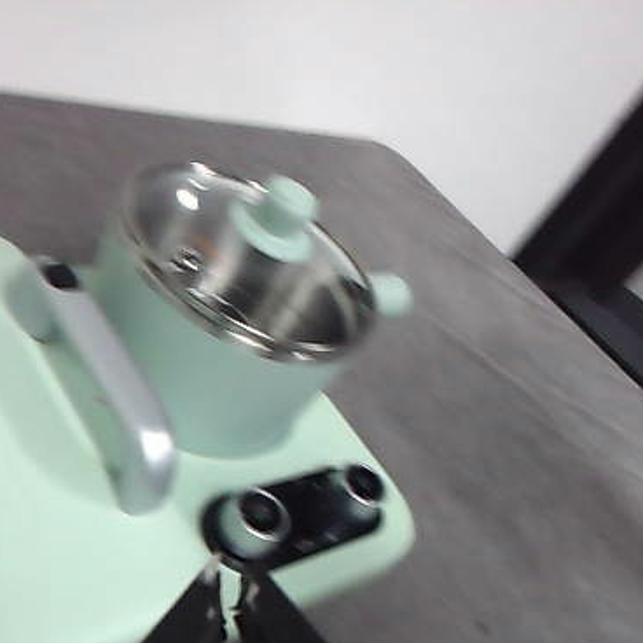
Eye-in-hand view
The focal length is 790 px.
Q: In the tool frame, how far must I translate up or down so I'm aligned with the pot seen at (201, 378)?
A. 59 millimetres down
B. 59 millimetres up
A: A
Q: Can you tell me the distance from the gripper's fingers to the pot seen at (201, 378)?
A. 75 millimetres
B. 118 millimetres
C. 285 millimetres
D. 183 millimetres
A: C
